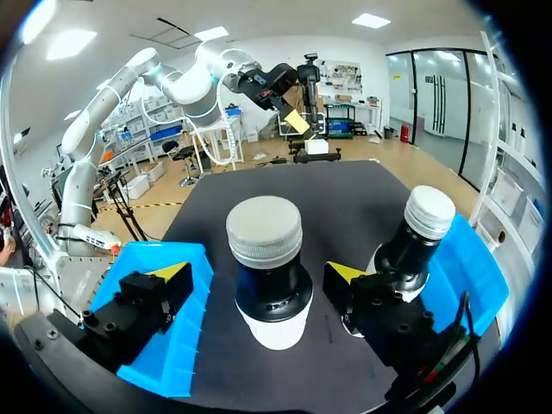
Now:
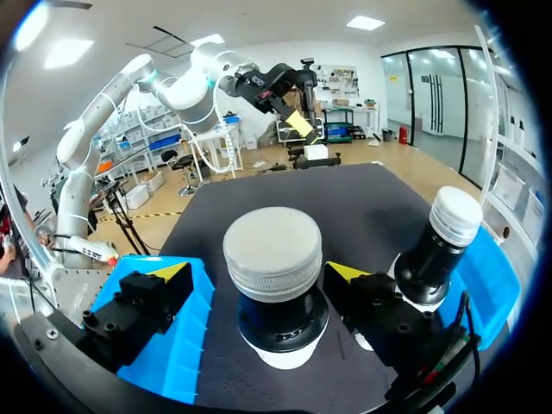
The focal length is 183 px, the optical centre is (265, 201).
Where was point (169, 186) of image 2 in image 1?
[169, 177]
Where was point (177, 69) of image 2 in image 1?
[180, 60]
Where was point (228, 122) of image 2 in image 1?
[230, 114]
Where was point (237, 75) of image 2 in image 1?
[240, 73]
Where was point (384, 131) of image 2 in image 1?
[385, 129]
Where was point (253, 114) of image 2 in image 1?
[254, 107]
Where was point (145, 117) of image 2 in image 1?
[147, 108]
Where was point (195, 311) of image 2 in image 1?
[195, 293]
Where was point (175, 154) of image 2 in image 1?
[176, 145]
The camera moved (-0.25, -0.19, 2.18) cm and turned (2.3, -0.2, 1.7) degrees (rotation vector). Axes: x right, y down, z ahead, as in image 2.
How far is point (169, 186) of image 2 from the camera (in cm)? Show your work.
Same point in image 1: (169, 177)
Lens distortion: too large to triangulate
Estimated depth ≈ 269.5 cm
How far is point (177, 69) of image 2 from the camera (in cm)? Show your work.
Same point in image 1: (180, 60)
Lens distortion: too large to triangulate
Estimated depth ≈ 314.8 cm
